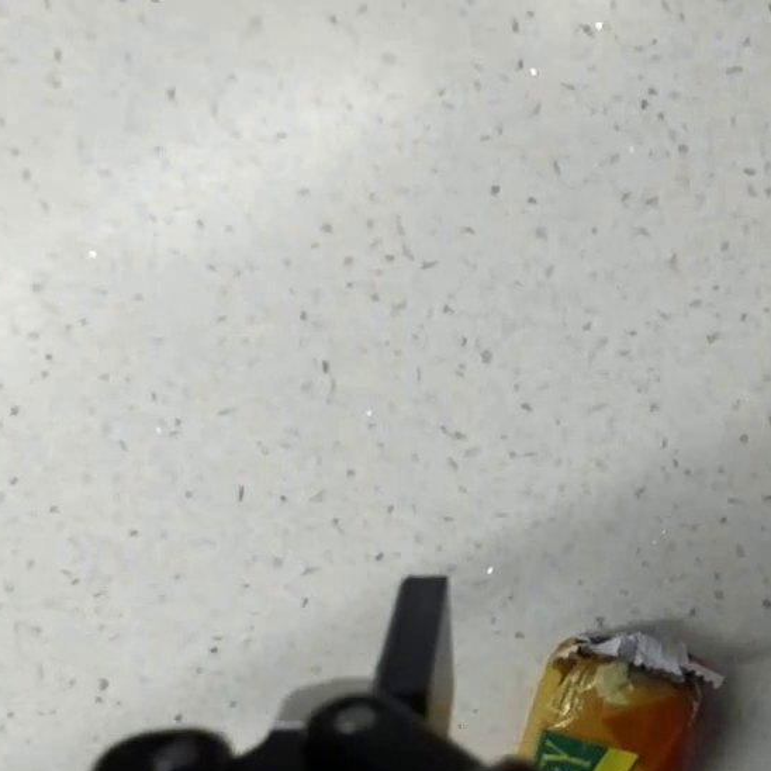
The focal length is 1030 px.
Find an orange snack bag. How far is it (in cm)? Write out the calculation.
Pixel: (609, 726)
Edges: (538, 692), (687, 751)
Span in the image = √((687 - 538)² + (751 - 692)²) = 160 px
Real span ≈ 4.0 cm
Distance = focal length × real span / span in the image = 1030 × 4.0 / 160 = 25.8 cm
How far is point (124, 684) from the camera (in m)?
0.279
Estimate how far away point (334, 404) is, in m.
0.269
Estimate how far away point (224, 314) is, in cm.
26.5
